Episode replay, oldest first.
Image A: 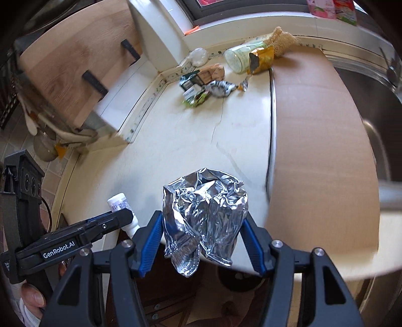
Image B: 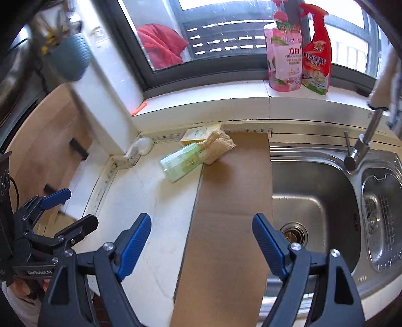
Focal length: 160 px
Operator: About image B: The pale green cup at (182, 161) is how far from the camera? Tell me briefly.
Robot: Approximately 14.2 inches.
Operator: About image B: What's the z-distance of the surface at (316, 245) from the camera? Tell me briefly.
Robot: 14.1 inches, roughly.
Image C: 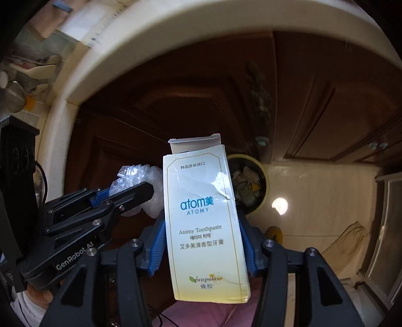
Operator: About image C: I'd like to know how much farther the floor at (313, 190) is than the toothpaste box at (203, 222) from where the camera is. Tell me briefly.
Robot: About 20.4 inches.
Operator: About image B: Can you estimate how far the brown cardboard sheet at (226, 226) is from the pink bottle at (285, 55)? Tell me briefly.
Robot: About 16.4 inches apart.
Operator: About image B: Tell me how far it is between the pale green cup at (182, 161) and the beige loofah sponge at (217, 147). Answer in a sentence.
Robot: I get 3.5 inches.
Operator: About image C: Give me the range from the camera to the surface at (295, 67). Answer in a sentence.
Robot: It's roughly 4.9 inches from the lens.
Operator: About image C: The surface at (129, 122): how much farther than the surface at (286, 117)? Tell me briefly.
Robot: About 4.3 inches.
